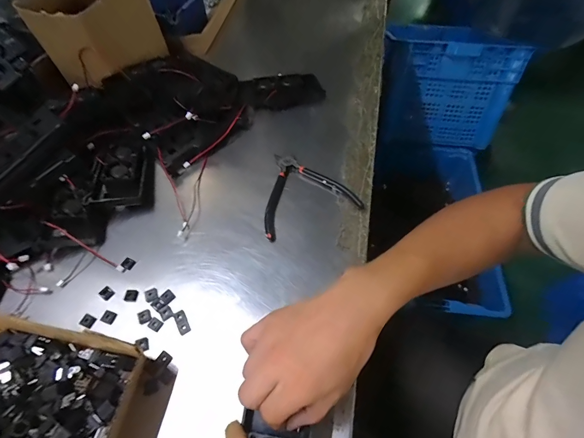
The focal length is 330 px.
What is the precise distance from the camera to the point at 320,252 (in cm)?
40.0

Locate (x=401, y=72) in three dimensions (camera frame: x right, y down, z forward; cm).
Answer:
(35.5, -47.8, 106.2)

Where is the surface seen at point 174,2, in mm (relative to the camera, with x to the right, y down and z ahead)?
(-257, -474, 715)

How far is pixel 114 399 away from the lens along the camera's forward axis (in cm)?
30.2

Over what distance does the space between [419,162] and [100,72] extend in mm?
1047

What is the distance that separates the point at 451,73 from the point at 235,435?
43.56 inches

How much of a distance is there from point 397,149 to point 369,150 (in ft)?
2.580

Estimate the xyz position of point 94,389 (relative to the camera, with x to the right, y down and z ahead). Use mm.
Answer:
(-185, 160, 305)

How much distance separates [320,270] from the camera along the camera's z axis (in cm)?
38.6

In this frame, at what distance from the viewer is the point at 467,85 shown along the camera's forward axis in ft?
3.312

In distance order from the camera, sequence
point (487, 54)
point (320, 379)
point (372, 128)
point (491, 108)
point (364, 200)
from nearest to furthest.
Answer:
point (320, 379)
point (364, 200)
point (372, 128)
point (487, 54)
point (491, 108)

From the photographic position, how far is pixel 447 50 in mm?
959

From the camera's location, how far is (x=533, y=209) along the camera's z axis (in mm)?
305

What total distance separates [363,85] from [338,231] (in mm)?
331

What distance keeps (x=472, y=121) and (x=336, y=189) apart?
90.4 centimetres

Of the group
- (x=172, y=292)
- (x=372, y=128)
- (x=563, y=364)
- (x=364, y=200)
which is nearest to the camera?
(x=563, y=364)

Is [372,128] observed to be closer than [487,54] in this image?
Yes

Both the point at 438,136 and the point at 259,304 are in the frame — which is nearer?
the point at 259,304

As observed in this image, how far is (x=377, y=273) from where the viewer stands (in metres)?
0.276

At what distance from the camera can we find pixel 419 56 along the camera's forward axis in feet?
3.281

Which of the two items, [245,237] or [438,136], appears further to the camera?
[438,136]

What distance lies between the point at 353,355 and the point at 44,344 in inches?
11.87

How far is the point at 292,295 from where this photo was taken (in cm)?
37.2
